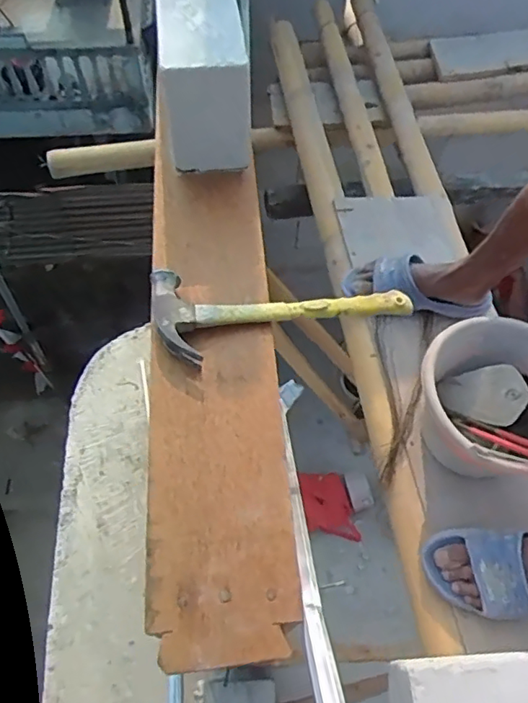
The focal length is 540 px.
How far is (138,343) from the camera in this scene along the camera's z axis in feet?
9.07

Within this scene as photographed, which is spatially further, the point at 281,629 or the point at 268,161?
the point at 268,161

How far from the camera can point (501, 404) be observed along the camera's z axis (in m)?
0.79

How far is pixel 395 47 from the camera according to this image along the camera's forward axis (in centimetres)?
152.0

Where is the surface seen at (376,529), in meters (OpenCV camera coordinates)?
(0.505, 0.800, 2.440)

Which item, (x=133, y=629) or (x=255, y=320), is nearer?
(x=255, y=320)

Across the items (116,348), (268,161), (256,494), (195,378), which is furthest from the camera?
(116,348)

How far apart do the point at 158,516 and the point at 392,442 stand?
1.609 feet

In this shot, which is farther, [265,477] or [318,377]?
[318,377]

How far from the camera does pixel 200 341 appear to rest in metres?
0.58

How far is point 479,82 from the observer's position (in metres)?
1.43

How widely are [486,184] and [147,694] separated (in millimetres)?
2079

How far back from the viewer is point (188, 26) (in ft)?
2.05

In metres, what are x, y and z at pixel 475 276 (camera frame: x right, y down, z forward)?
(0.342, -0.121, 0.876)

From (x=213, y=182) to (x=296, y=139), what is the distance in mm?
705

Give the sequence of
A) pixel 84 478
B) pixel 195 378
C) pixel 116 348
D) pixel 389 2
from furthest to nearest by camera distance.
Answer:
pixel 116 348 > pixel 84 478 > pixel 389 2 > pixel 195 378

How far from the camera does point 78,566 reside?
2.22 metres

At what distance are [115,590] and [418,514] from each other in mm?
1777

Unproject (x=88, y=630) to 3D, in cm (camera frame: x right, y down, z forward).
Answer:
(-68.7, 109.3, 212.2)

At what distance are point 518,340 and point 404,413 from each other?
20.6cm

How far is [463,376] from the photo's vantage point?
0.84 metres

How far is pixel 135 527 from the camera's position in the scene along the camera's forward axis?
7.709 ft

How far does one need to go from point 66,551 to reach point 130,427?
61.1 cm
